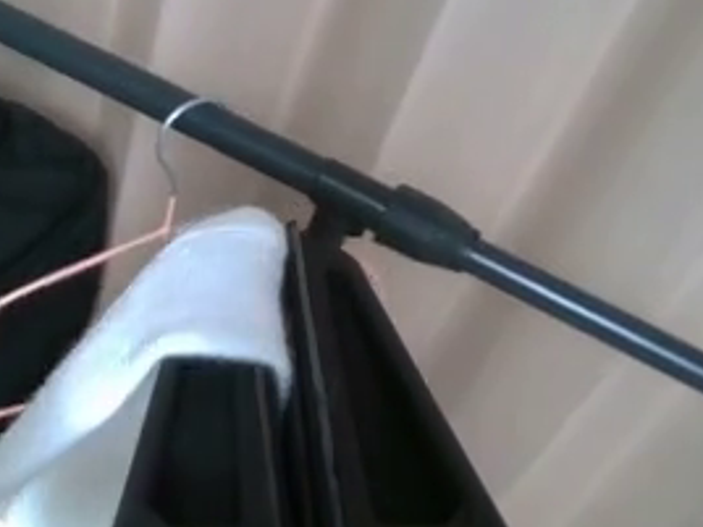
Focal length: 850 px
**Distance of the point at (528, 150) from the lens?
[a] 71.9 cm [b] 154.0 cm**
a

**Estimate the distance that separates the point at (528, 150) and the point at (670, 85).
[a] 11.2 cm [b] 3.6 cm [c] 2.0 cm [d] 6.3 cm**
a

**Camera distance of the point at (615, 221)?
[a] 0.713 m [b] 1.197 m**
a

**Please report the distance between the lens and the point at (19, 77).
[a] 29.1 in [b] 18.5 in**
a

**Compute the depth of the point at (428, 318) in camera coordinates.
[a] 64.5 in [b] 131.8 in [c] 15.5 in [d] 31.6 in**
d

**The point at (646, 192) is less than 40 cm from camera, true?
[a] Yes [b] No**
b

